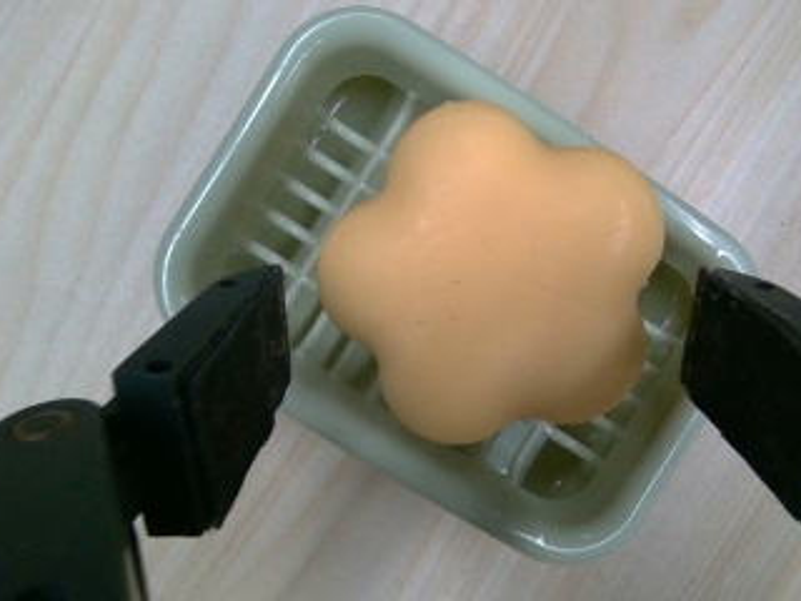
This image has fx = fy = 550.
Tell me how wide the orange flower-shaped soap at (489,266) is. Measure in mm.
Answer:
53
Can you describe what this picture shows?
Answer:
A robot gripper's two black fingers are on either side of a pale green slatted dish holding an orange flower-shaped object that looks like soap, on a light wood-grain surface.
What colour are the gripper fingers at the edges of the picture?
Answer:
The gripper fingers are black.
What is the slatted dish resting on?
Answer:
The slatted dish is on a light wood-grain surface.
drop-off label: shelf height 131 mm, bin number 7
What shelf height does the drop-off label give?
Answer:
131 mm
